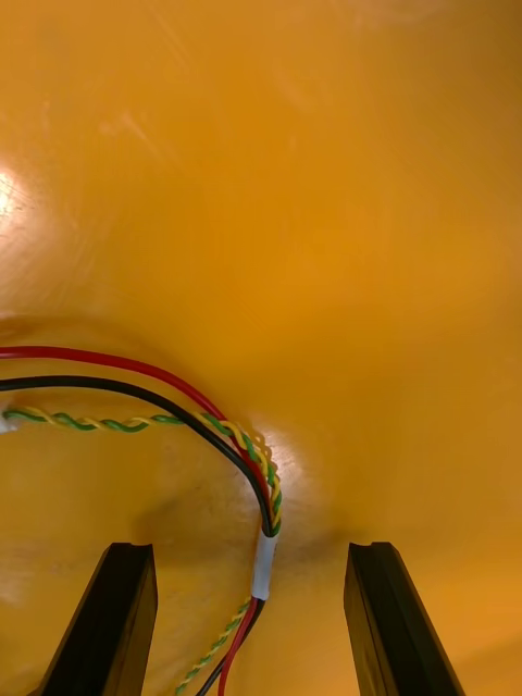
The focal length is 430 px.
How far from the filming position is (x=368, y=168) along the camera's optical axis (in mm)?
69

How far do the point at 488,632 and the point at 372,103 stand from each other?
0.508ft

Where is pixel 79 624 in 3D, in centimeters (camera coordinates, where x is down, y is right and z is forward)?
(5.1, -3.2, 7.8)

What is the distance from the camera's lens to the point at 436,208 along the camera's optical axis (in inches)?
2.87

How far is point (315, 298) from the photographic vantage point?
3.13 inches

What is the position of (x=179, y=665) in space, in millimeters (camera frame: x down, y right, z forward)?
(101, -23, 134)

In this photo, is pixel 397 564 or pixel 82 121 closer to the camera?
pixel 82 121

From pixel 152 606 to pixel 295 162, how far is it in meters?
0.100

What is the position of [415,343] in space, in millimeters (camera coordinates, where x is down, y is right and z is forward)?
(-1, 32, 85)

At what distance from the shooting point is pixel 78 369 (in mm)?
84

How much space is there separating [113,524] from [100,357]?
0.047 meters

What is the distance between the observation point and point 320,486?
10.1 centimetres

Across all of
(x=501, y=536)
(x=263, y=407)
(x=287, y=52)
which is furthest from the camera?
(x=501, y=536)

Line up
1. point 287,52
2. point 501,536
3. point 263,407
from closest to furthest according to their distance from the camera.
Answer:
point 287,52 < point 263,407 < point 501,536

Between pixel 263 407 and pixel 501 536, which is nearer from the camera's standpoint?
pixel 263 407

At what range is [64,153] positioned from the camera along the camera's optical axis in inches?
2.61

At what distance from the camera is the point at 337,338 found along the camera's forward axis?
3.28 inches

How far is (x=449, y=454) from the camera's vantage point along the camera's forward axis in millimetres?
99

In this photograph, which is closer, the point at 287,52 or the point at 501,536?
the point at 287,52

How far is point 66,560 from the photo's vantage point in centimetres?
10.9

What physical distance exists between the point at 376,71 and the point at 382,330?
0.043 m

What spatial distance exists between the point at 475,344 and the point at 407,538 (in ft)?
0.187

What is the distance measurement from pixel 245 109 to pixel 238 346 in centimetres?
4.0
